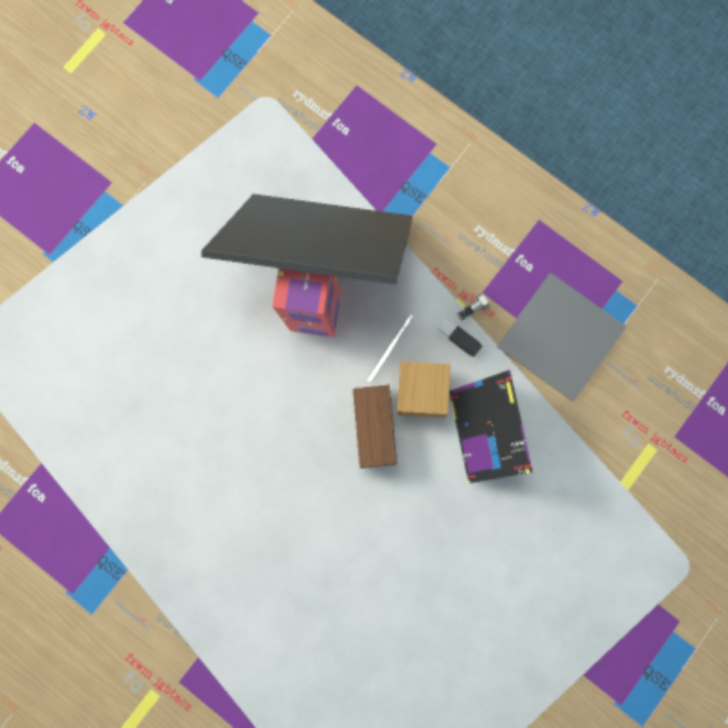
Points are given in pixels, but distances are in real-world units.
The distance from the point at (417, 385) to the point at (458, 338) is 7 centimeters.
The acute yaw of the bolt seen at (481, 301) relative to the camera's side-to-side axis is 33 degrees.
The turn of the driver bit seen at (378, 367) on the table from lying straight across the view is 57 degrees.
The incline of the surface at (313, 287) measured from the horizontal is 0 degrees.
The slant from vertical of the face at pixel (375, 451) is 90 degrees.
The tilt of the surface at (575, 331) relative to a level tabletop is 0 degrees.
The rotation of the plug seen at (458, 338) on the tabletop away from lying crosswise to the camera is 38 degrees.
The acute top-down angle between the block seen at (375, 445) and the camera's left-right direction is 85 degrees.
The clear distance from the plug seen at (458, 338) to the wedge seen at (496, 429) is 3 centimeters.
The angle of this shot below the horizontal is 81 degrees.
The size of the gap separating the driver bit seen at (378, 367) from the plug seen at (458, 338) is 3 centimeters.
